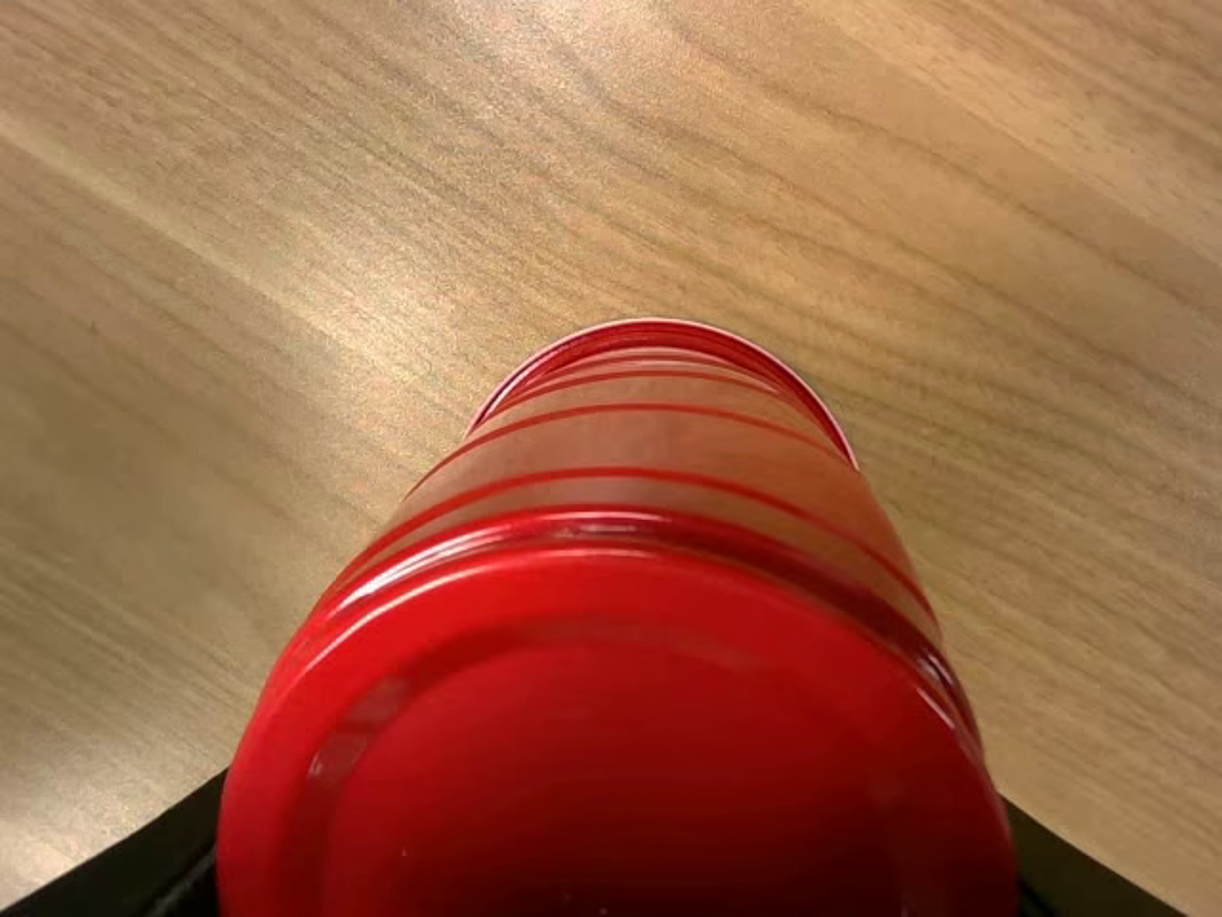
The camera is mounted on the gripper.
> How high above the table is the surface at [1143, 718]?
0 millimeters
